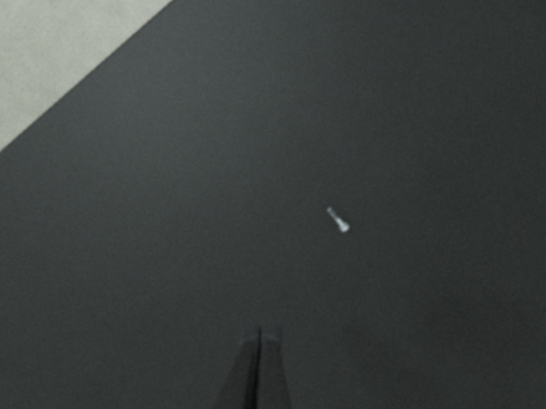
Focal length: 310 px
Operator: to reach the bolt the gripper should move how much each direction in its frame
Roughly is fine. Say it as you would aloud.
Robot: four centimetres to the right, one centimetre up and nine centimetres forward
Operator: As viewed from the wrist camera, by how much is pixel (167, 208) above or below the gripper's line? Roughly is fine. Say it as you would aloud.
Robot: two centimetres up
Operator: How far to go forward till I'm level with pixel (167, 208)? Roughly is fine. Say it as you would aloud.
Robot: nine centimetres
Operator: left or right for pixel (445, 279)
Robot: right
Operator: Would pixel (445, 279) remain out ahead of the end effector after it moves 19 centimetres forward? Reply YES or NO.
Robot: NO
Operator: How far left or right should I steer the arm to line up with pixel (167, 208)? Roughly is fine. Say it as you would aloud.
Robot: seven centimetres to the left
